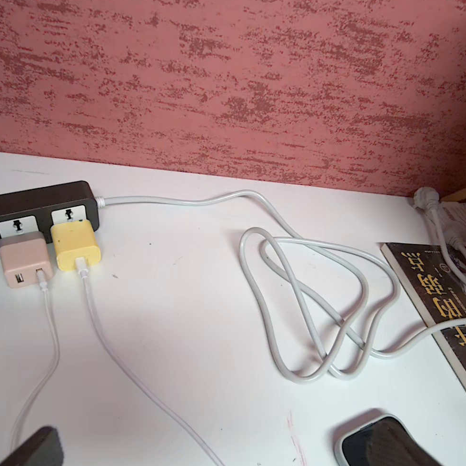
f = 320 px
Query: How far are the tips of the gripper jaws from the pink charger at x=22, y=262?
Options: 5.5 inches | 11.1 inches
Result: 11.1 inches
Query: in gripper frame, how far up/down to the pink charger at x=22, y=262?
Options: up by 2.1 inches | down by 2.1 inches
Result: down by 2.1 inches
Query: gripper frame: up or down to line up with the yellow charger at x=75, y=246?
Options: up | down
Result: down
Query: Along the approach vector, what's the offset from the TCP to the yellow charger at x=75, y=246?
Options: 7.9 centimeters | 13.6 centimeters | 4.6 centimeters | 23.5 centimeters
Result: 23.5 centimeters
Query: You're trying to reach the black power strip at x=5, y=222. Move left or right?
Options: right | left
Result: left
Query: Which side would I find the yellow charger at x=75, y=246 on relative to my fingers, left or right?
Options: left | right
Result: left
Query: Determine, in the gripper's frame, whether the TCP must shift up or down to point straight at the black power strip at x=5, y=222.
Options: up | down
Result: down
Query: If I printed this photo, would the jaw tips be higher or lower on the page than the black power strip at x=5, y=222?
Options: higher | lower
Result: lower
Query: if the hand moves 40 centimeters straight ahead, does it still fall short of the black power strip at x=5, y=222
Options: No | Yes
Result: No
